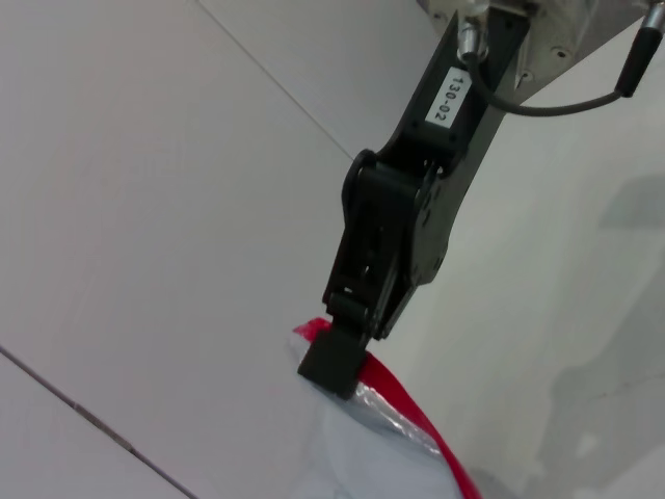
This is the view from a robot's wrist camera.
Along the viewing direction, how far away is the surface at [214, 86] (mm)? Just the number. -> 502
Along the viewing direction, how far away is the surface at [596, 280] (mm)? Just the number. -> 320
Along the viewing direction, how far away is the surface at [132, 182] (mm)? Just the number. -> 436
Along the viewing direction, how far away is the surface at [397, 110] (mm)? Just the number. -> 623
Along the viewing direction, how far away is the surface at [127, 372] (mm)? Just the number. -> 391
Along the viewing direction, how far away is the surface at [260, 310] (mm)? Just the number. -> 462
